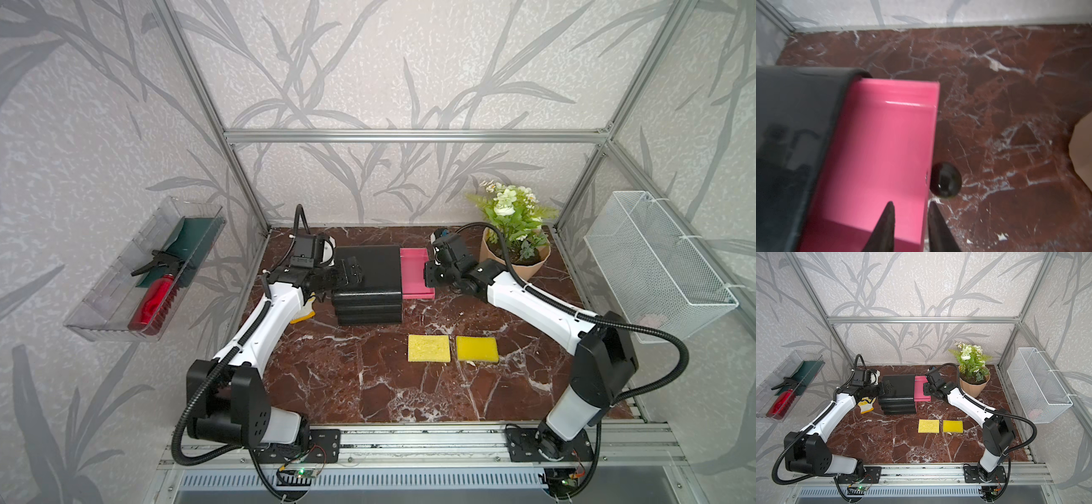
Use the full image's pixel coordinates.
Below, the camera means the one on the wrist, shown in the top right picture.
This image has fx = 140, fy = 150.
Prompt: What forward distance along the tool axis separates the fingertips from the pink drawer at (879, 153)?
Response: 7.1 centimeters

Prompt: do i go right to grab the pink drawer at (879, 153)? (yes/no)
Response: No

